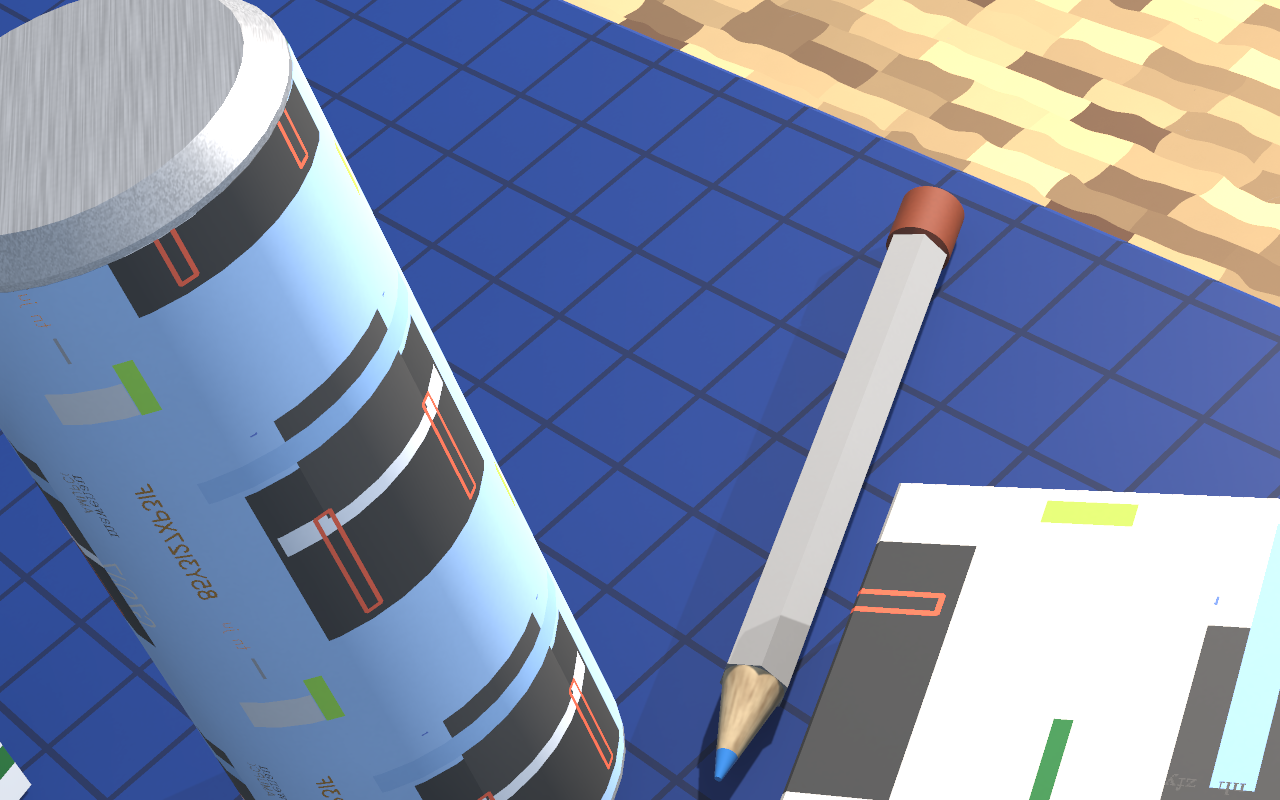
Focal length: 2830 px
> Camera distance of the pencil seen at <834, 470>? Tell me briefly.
42.8 cm.
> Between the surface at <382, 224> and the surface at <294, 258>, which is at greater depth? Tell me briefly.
The surface at <382, 224> is farther.
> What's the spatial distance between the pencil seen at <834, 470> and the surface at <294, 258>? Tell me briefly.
12.5 cm or so.
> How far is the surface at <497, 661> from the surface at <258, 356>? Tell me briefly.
Around 6.5 cm.
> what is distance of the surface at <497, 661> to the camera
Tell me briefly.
It's about 37.4 cm away.
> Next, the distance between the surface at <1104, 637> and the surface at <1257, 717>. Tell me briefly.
My estimate is 2.5 cm.
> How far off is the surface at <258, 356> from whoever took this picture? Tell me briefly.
Approximately 32.9 cm.
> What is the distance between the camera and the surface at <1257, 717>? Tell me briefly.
About 35.1 cm from the camera.
